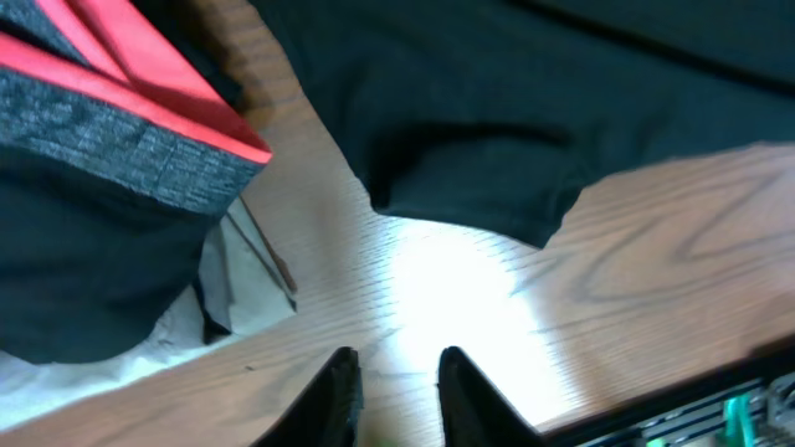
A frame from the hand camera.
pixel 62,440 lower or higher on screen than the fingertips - lower
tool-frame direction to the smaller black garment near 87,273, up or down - down
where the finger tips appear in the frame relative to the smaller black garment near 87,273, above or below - below
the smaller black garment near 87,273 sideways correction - left by 155 millimetres
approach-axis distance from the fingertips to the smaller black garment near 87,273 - 96 millimetres
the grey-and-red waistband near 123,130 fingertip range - 175 millimetres
